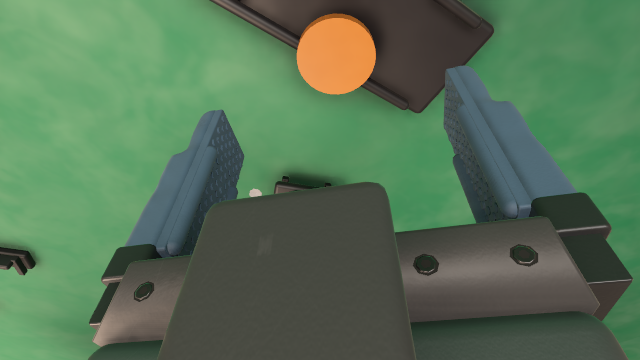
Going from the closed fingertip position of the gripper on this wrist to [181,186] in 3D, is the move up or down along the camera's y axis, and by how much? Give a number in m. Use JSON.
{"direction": "down", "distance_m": 0.031}

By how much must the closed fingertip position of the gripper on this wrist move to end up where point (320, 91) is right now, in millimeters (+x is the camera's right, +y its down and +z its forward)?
(-6, -25, 54)

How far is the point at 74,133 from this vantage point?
235 millimetres

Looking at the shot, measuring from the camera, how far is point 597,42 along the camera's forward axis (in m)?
0.186

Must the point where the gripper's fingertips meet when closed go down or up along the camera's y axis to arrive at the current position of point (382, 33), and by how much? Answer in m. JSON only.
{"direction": "up", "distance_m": 0.046}

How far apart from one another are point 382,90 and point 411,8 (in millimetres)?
43

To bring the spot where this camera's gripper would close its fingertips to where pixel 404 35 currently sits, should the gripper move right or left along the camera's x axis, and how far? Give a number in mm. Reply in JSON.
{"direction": "right", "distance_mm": 37}

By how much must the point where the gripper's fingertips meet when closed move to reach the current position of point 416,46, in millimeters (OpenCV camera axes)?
(44, -41, 26)

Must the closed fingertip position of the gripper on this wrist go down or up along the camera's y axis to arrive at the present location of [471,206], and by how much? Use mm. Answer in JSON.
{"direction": "down", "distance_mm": 37}

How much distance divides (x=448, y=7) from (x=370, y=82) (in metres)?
0.051

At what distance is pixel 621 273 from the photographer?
6.8 cm

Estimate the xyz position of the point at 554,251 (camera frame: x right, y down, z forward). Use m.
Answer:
(0.043, 0.013, 0.064)

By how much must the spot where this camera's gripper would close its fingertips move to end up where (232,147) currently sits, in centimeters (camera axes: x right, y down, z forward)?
(-4.6, 1.3, 0.3)

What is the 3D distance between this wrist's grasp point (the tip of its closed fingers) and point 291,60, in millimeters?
61

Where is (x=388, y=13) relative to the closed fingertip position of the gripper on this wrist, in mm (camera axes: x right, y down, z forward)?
(27, -54, 15)

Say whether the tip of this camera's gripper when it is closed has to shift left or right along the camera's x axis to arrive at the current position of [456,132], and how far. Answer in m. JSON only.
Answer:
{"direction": "right", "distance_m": 0.046}

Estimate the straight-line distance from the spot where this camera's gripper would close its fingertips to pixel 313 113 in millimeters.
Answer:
67

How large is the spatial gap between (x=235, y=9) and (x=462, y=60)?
0.120 m

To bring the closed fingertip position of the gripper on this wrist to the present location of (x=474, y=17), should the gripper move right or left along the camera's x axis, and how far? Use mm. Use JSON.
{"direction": "right", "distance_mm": 68}

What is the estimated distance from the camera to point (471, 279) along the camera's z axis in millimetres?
63
